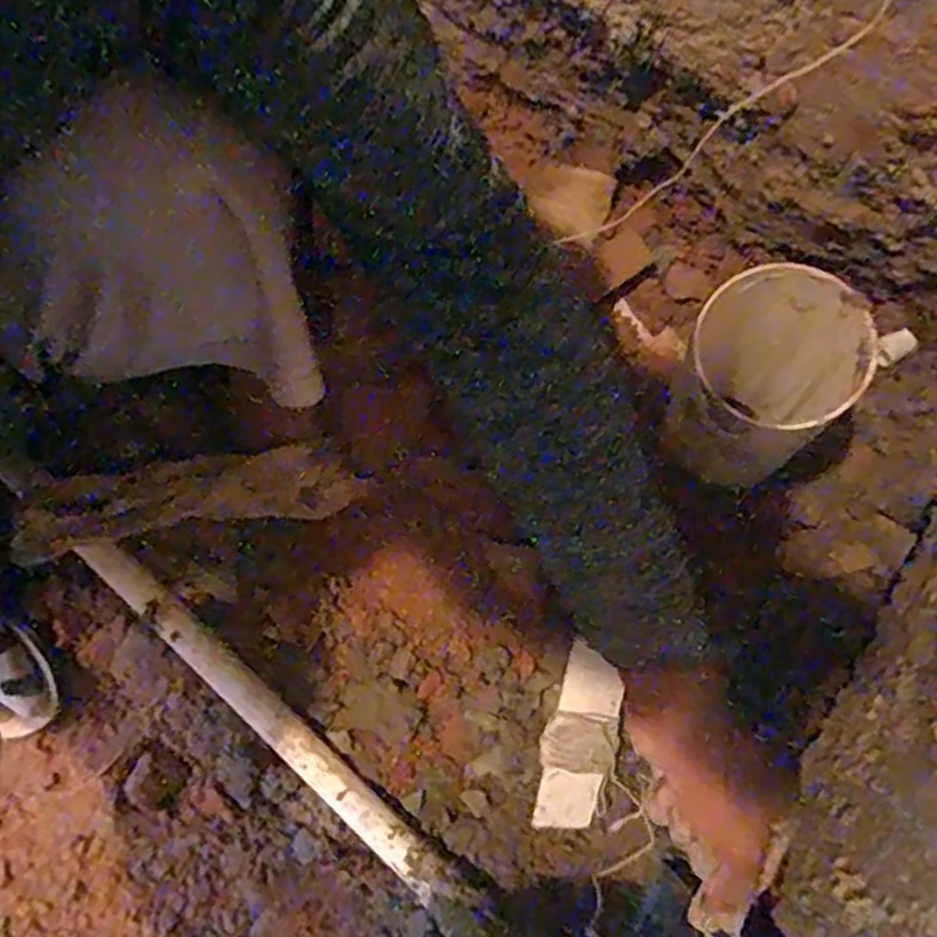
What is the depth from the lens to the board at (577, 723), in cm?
55.2
